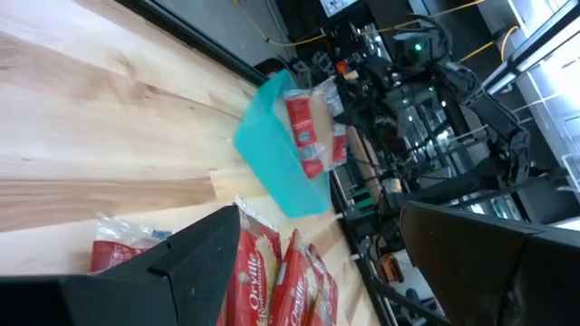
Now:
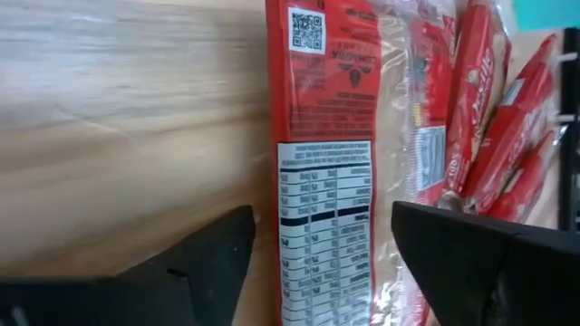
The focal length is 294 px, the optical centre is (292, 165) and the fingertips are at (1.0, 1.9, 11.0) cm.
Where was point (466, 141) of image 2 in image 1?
[250, 324]
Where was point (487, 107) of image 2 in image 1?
[266, 289]
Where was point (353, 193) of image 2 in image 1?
out of view
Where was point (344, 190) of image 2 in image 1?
out of view
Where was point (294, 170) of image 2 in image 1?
out of view
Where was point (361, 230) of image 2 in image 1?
out of view
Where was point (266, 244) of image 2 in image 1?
out of view
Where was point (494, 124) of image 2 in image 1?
[275, 301]
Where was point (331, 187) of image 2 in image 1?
out of view
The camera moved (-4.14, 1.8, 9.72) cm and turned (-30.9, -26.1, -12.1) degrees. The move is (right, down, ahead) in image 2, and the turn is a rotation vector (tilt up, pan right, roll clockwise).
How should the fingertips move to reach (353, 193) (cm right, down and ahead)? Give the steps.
Match in image 1: out of view, so can't triangulate
Estimated depth ≈ 10.9 cm
Right of the camera = (x − centre x) × depth ÷ focal length = (353 − 292) × 10.9 ÷ 294 = 2.3 cm
Down from the camera = (y − centre y) × depth ÷ focal length = (193 − 165) × 10.9 ÷ 294 = 1.0 cm
Offset = (right, down, depth) − fingertips = (2.3, 1.0, 10.9) − (1.0, 1.9, 11.0) = (1.3, -0.9, -0.1) cm
Between the fingers? yes
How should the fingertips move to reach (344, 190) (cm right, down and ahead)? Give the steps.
Match in image 1: out of view, so can't triangulate
Estimated depth ≈ 10.6 cm
Right of the camera = (x − centre x) × depth ÷ focal length = (344 − 292) × 10.6 ÷ 294 = 1.9 cm
Down from the camera = (y − centre y) × depth ÷ focal length = (190 − 165) × 10.6 ÷ 294 = 0.9 cm
Offset = (right, down, depth) − fingertips = (1.9, 0.9, 10.6) − (1.0, 1.9, 11.0) = (0.9, -1.0, -0.4) cm
Between the fingers? maybe
